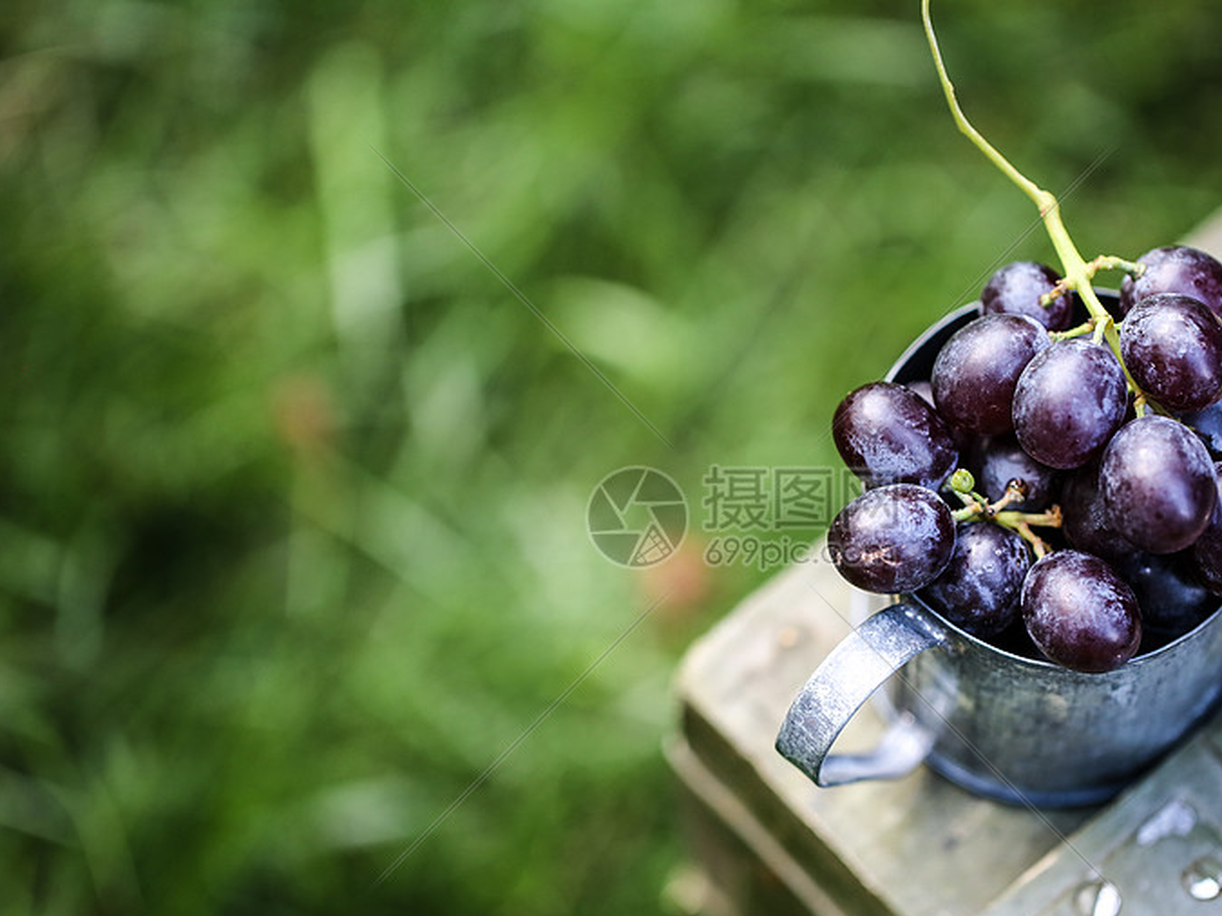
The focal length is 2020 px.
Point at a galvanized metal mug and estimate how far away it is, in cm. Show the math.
Pixel: (1003, 694)
Opposite edges: (808, 679), (1213, 708)
Apparent span = sqrt((1213 - 808)^2 + (708 - 679)^2) = 406 px
True span ≈ 10.5 cm
Distance = focal length * true span / apparent span = 2020 * 10.5 / 406 = 52.2 cm
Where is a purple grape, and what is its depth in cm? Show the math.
Pixel: (1157, 484)
Opposite edges: (1146, 417), (1168, 553)
Apparent span = sqrt((1168 - 1146)^2 + (553 - 417)^2) = 138 px
True span ≈ 3.1 cm
Distance = focal length * true span / apparent span = 2020 * 3.1 / 138 = 45.4 cm
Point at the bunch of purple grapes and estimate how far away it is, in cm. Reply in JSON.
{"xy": [1069, 467], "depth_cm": 48.4}
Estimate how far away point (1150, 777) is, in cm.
54.8
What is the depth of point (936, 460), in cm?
49.6
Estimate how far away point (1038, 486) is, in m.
0.502
